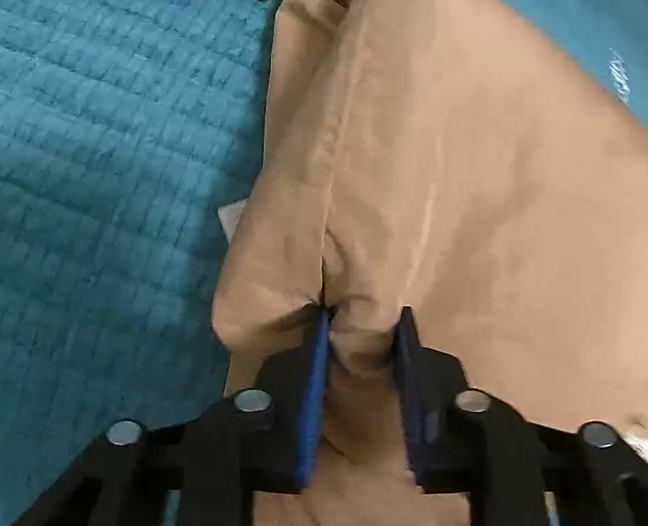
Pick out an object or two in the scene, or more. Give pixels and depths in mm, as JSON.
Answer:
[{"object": "folded tan coat", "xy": [471, 161], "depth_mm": 135}, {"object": "bed", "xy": [40, 161], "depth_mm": 133}]

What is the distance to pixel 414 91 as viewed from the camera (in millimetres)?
119

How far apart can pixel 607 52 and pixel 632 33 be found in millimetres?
197

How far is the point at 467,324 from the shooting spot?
5.34 inches

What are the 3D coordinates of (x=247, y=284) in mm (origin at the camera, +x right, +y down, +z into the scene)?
(-22, 6, 119)

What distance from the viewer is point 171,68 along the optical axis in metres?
0.161

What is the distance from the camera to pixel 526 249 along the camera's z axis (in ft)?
0.473

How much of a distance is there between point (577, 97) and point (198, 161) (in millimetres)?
169

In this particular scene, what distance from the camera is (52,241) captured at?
132 mm

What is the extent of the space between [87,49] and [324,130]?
12.1 centimetres

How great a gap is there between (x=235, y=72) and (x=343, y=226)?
0.345 feet

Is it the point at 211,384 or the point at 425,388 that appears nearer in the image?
the point at 425,388

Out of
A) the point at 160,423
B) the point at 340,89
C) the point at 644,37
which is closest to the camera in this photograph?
the point at 340,89

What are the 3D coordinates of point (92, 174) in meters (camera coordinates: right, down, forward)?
(-0.090, -0.031, 0.142)

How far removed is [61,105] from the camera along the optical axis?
138mm

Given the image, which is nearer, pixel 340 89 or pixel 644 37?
pixel 340 89

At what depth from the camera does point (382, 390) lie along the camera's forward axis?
0.399 feet

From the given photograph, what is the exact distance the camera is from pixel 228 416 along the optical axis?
75 millimetres
